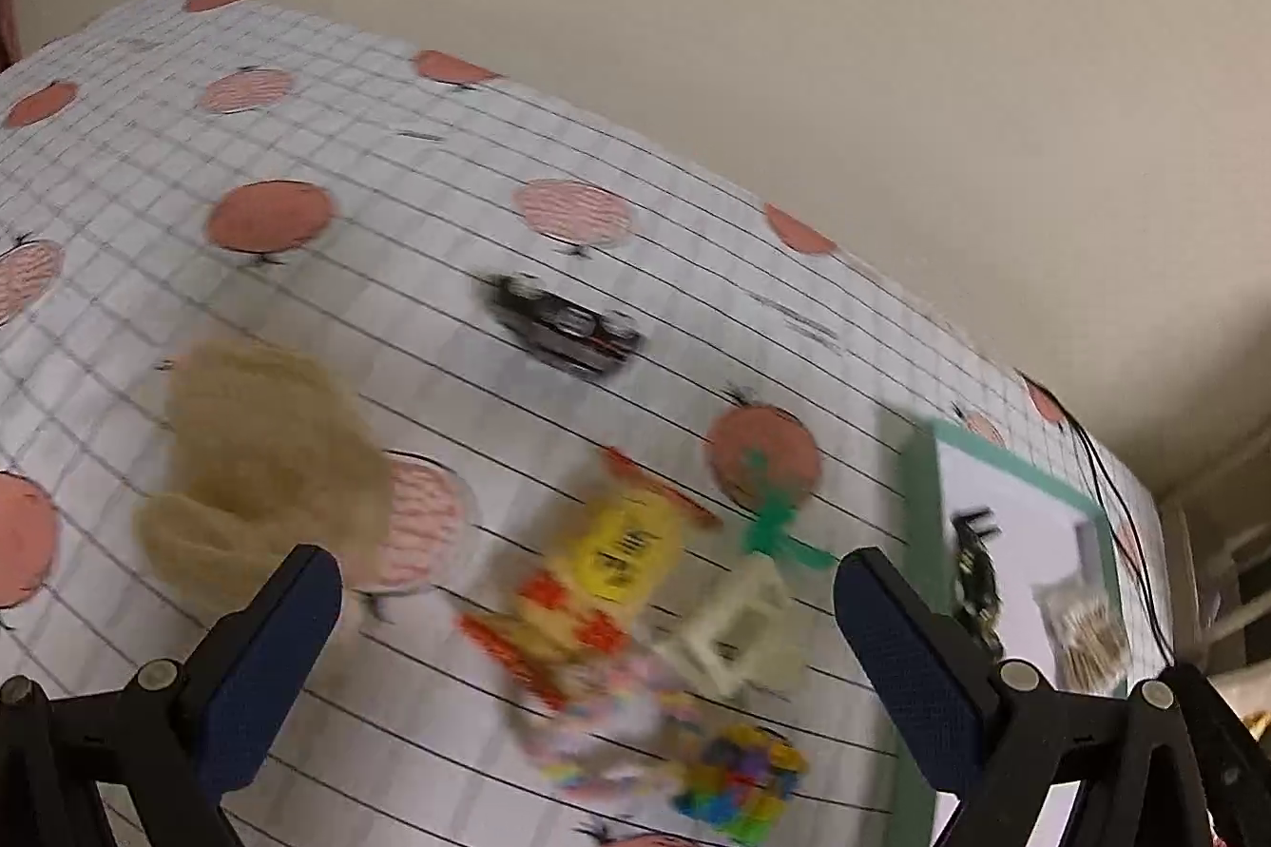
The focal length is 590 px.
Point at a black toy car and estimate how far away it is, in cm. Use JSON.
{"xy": [564, 326], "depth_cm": 25.3}
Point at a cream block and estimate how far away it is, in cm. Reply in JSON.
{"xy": [740, 616], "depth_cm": 20.3}
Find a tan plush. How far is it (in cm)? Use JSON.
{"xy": [264, 464], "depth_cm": 14.4}
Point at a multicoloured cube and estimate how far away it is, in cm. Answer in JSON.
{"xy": [740, 782], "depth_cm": 16.1}
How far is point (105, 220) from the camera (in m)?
0.238
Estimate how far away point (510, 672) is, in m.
0.192
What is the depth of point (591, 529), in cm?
20.7
